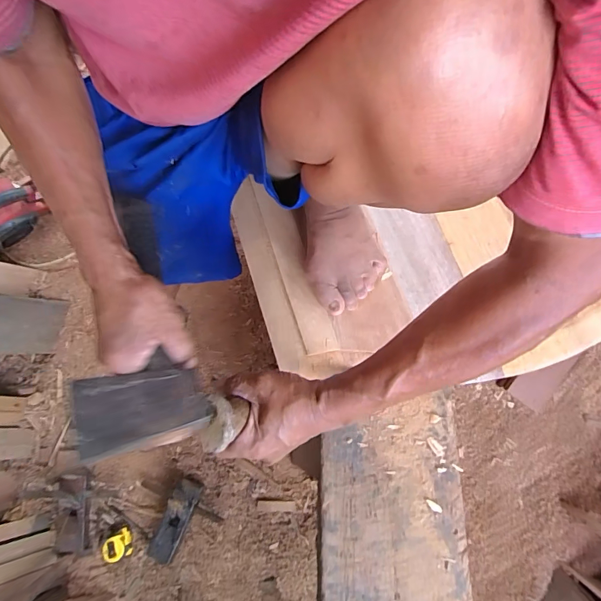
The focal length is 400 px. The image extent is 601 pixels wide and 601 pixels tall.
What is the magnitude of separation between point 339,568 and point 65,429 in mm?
910

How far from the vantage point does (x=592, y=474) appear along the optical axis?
0.772m

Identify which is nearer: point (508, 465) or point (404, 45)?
point (404, 45)

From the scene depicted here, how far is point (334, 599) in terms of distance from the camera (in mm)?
478

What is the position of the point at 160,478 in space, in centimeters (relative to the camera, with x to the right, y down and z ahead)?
(-37.8, 48.0, 107.7)

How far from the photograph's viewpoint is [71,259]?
1.194 metres

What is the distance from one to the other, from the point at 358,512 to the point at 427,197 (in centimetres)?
43.9

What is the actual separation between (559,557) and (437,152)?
89.5 centimetres

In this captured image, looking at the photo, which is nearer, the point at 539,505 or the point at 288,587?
the point at 539,505

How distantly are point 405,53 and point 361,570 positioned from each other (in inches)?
21.42

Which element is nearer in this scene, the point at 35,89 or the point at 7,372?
the point at 35,89

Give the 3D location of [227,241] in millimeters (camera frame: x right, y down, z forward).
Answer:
(-113, -91, 623)

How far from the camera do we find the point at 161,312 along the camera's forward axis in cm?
37.7

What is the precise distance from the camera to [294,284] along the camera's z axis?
1.871 feet

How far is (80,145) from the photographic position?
36.0 cm

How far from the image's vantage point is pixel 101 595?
36.86 inches

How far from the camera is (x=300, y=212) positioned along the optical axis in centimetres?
58.9

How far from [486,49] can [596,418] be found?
883 millimetres

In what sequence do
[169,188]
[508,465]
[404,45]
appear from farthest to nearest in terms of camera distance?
[508,465]
[169,188]
[404,45]

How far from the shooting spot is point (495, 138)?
0.584 feet

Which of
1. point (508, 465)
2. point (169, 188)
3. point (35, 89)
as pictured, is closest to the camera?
point (35, 89)

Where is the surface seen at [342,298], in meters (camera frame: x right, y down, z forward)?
(0.057, -0.003, 0.545)

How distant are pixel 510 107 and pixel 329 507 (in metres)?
0.486
